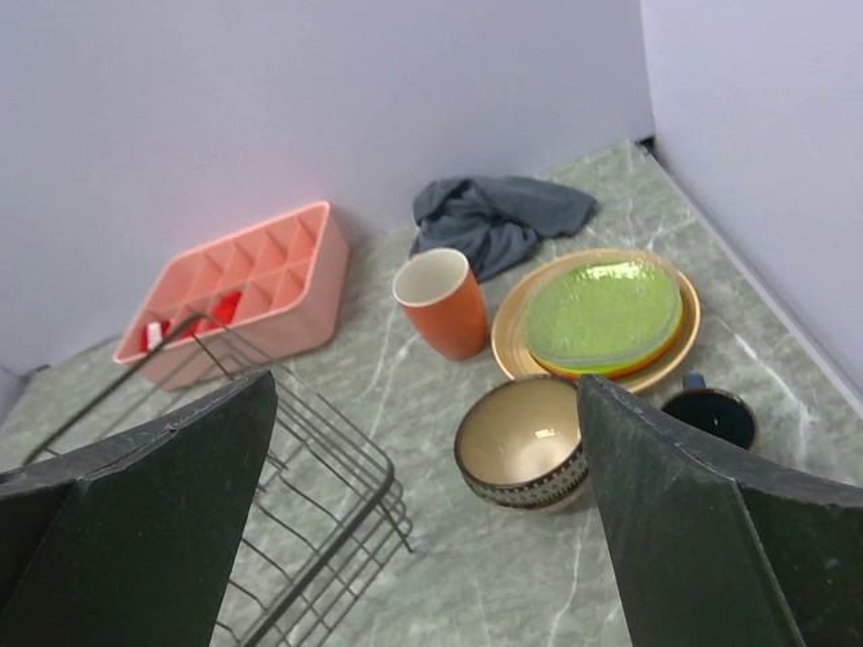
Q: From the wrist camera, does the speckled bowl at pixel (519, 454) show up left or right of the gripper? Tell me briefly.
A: Right.
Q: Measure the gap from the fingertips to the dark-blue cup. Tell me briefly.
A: roughly 303 millimetres
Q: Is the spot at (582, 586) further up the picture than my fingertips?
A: No.
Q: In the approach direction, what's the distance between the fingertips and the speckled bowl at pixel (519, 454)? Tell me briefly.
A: 118 millimetres from the fingertips.
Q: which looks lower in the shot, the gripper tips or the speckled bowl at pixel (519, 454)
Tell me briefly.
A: In the shot, the speckled bowl at pixel (519, 454) appears lower than the gripper tips.
